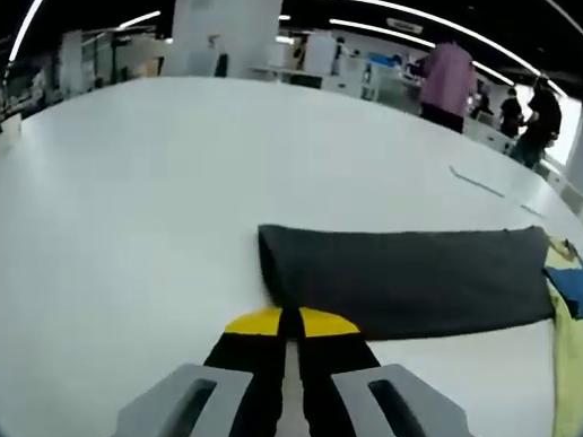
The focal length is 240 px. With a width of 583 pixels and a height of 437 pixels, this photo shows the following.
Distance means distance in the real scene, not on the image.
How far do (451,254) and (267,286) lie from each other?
0.172 metres

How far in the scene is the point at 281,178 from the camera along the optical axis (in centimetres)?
25.8

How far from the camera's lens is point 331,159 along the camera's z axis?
318mm

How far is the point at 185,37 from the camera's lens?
1963 millimetres

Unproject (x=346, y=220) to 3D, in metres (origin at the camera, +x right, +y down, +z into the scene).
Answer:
(0.049, 0.002, 0.213)

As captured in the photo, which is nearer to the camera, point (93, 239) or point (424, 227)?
point (93, 239)

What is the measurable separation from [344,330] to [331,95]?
0.926 meters

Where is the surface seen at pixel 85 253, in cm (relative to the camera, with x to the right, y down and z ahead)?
(-16.3, 3.0, 13.6)

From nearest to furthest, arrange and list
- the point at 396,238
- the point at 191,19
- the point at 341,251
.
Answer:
the point at 341,251 < the point at 396,238 < the point at 191,19

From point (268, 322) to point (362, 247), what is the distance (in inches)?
4.45

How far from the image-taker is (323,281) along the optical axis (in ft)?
0.506

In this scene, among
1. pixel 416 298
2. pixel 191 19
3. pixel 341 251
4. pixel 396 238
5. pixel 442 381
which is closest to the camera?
pixel 442 381

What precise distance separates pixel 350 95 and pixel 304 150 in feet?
6.641

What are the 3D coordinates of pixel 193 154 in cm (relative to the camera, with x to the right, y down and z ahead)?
(-12.6, -8.2, 28.5)

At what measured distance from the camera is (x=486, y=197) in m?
0.312

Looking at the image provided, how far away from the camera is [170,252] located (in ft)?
0.515

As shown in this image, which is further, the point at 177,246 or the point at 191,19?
the point at 191,19

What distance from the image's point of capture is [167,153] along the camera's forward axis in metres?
0.283

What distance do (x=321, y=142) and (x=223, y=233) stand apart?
9.80 inches

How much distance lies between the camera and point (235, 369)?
6.3 cm

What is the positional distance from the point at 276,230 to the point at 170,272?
0.085 metres

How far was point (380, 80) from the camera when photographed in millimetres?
1847
